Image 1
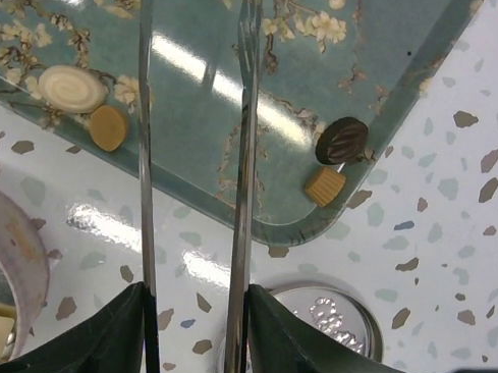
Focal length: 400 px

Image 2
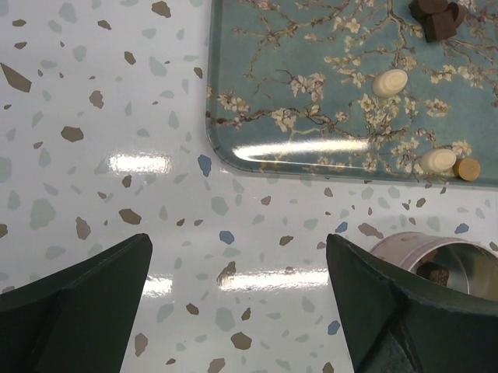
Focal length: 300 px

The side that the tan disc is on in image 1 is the left.
